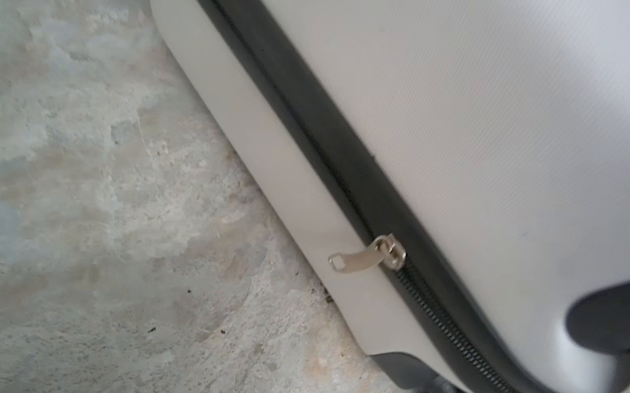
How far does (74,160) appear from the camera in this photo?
21.9cm

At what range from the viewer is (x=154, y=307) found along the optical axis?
195 mm

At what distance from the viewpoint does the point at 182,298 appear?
20.3 cm

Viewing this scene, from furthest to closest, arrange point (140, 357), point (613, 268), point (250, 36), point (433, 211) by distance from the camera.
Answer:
point (140, 357)
point (250, 36)
point (433, 211)
point (613, 268)

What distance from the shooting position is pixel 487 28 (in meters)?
0.093

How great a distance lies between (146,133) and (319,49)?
0.164 meters

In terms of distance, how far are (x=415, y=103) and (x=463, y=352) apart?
9.5cm

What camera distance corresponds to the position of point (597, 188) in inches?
3.38

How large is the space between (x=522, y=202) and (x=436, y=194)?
0.028 m

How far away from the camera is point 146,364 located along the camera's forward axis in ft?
0.593

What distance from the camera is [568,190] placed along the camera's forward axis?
0.296 ft

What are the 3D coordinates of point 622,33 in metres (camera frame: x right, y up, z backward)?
(0.075, 0.037, -0.084)

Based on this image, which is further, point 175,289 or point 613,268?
point 175,289

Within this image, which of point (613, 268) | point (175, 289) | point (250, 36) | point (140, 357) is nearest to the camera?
point (613, 268)

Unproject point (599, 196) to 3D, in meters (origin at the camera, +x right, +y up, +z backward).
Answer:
(0.074, 0.000, -0.086)

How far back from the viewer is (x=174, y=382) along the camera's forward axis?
181 mm

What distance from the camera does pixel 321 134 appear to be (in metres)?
0.146

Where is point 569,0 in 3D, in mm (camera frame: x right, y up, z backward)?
(63, 45, -86)

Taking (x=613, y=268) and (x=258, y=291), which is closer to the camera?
(x=613, y=268)

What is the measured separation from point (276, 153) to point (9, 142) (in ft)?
0.524

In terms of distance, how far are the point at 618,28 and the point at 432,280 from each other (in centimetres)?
8.9

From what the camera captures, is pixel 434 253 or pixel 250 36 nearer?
pixel 434 253

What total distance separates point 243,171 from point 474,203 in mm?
185
